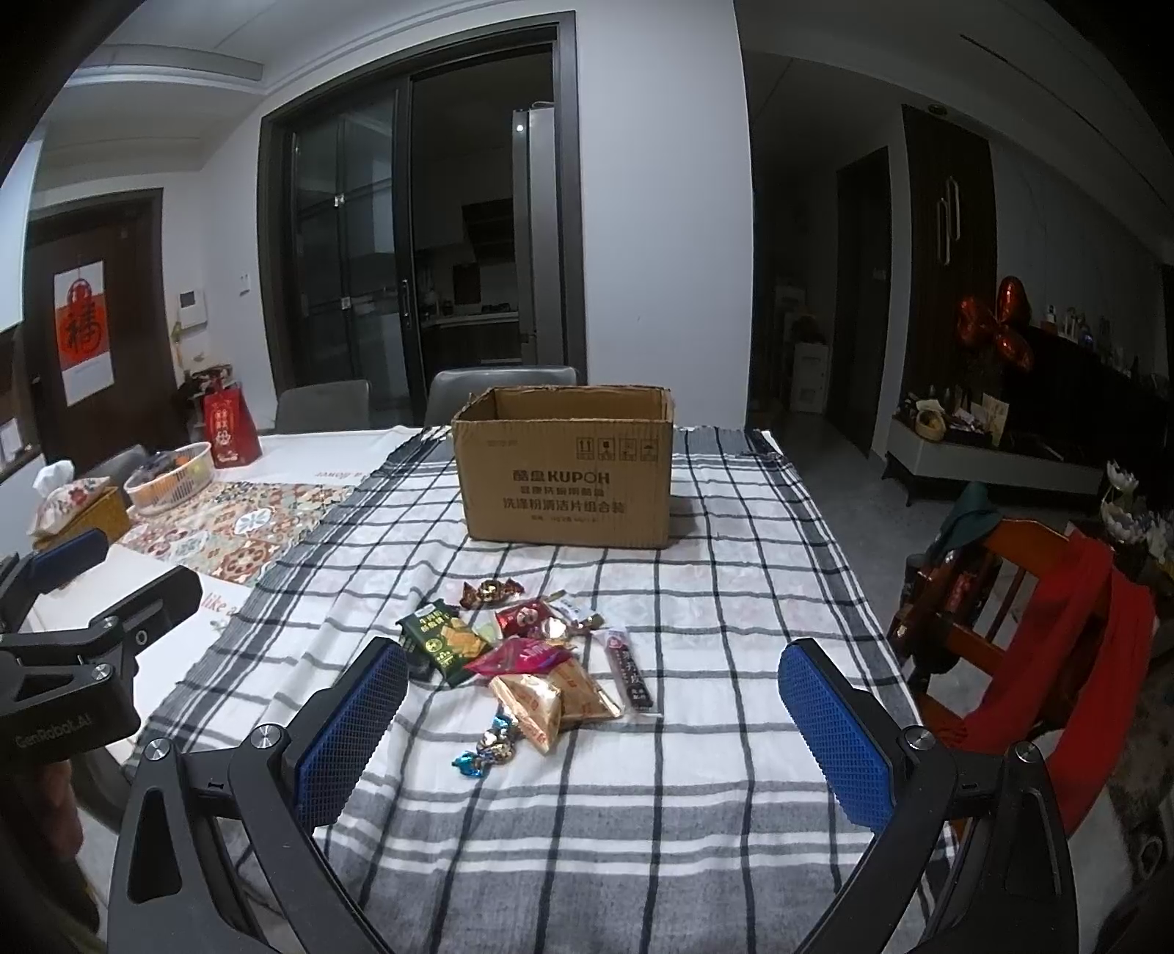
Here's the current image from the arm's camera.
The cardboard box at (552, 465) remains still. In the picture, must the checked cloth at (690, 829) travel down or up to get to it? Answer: Up
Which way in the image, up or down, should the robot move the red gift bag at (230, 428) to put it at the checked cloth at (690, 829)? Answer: Down
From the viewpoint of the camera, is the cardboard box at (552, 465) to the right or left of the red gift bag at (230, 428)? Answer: Right
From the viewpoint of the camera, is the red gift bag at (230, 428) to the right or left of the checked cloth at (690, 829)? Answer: Left
